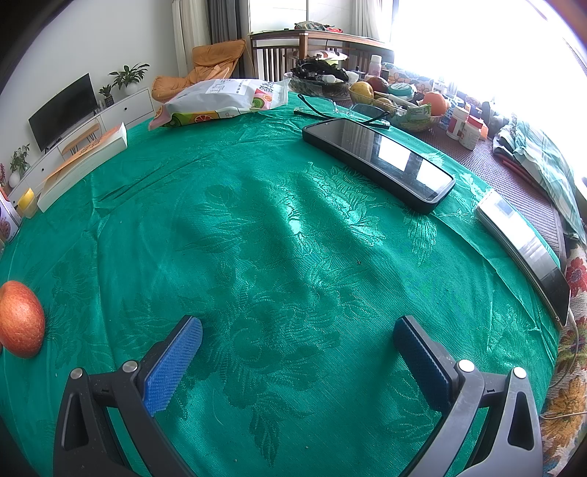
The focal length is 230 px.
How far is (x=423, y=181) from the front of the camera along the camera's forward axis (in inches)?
6.61

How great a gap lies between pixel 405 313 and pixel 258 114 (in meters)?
0.31

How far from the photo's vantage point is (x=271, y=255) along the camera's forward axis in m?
0.14

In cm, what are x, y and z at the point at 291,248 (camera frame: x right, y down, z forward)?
(-0.3, -0.3, 13.7)

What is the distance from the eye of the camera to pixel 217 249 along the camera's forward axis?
13.8cm

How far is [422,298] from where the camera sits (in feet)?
0.38

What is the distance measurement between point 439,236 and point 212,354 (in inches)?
6.61

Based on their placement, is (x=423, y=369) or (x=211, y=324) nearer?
(x=423, y=369)

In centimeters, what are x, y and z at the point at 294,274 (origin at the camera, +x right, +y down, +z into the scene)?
(-0.1, 1.2, 12.7)

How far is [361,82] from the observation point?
0.42m

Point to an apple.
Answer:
(20, 318)

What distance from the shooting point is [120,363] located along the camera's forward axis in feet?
0.30

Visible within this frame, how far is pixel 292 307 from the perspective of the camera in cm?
11.6

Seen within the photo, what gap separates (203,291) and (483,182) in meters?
0.31

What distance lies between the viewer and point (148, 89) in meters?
1.53

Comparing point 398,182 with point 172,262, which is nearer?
point 172,262

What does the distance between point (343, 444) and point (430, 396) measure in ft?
0.15

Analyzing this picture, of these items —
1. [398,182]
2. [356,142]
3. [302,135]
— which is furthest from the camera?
[302,135]
